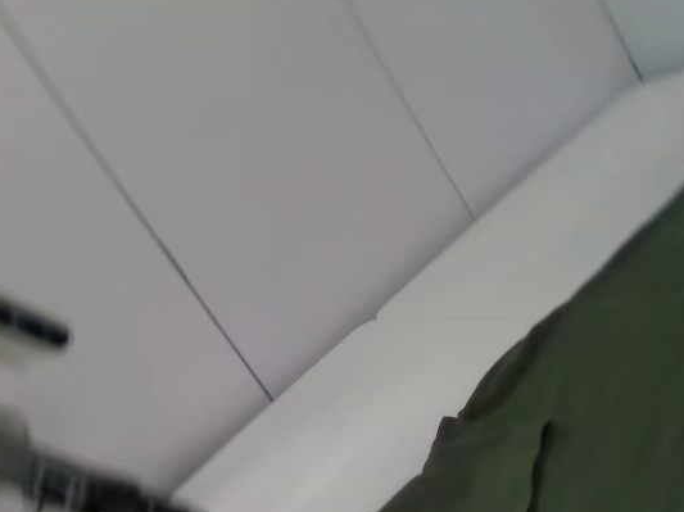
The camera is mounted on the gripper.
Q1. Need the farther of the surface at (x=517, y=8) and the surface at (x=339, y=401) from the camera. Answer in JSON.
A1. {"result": "surface at (x=517, y=8)"}

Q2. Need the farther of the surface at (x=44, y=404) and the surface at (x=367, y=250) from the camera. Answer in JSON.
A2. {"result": "surface at (x=367, y=250)"}

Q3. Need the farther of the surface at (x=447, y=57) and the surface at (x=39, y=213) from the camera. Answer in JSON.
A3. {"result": "surface at (x=447, y=57)"}

